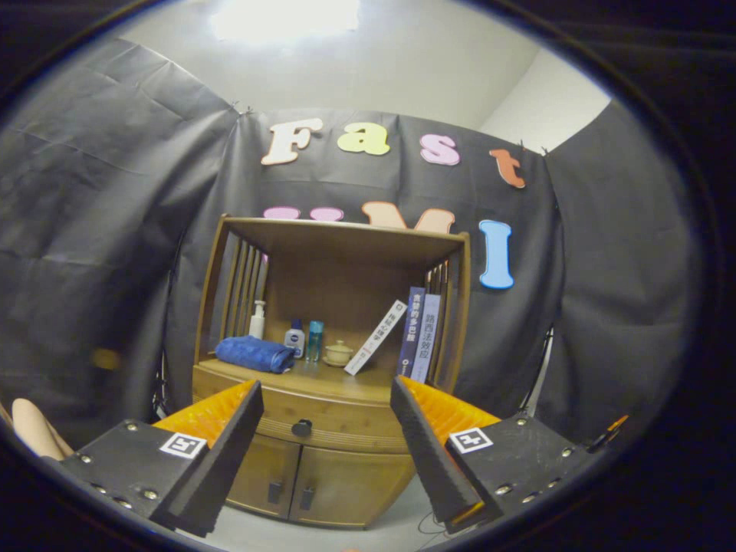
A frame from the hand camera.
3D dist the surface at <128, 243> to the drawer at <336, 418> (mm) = 803
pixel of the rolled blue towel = <254, 354>
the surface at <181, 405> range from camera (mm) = 637
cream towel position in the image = cream towel not found
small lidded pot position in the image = <338, 353>
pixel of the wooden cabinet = <329, 460>
